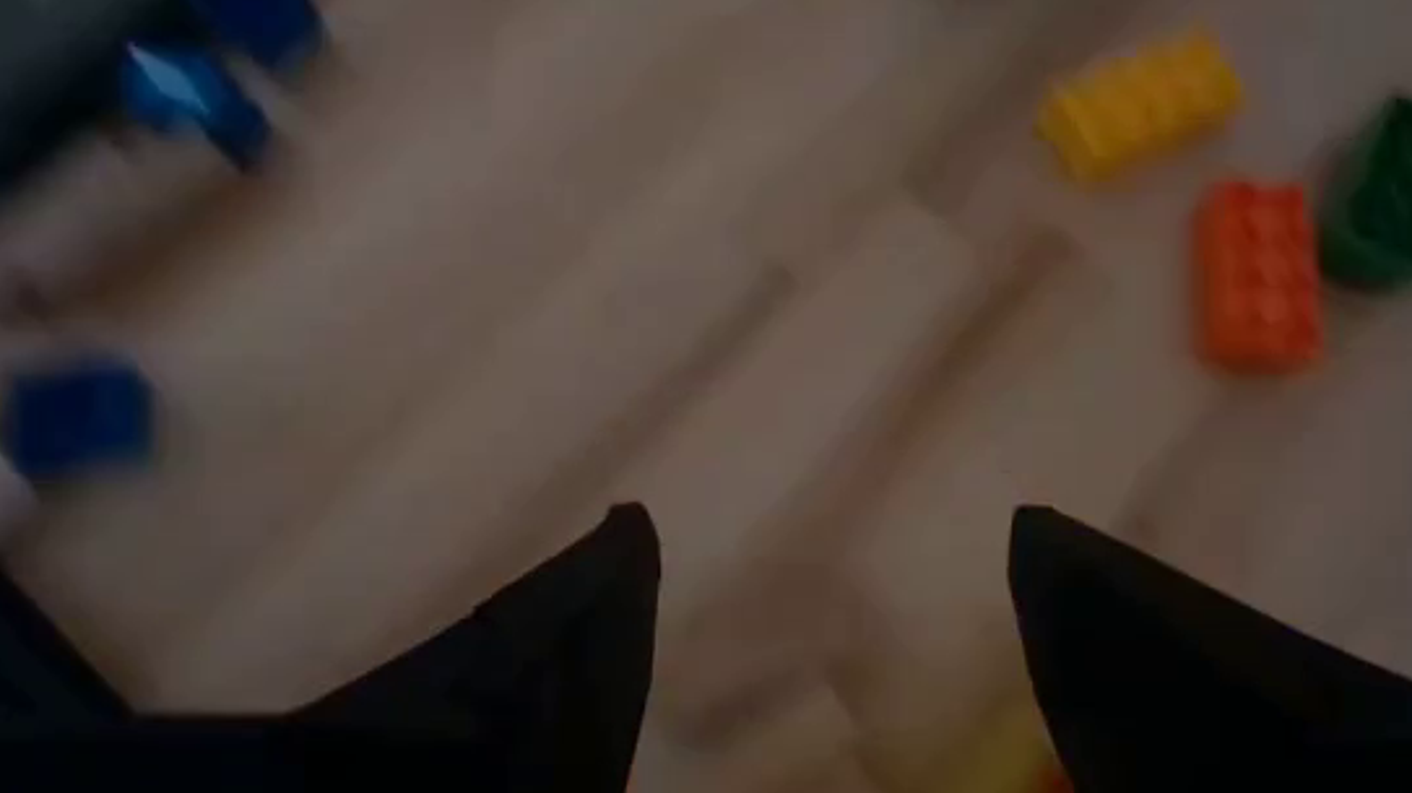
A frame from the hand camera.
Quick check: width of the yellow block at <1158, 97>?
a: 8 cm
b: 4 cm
b
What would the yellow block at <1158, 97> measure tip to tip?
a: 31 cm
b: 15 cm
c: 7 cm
c
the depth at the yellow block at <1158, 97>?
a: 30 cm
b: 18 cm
a
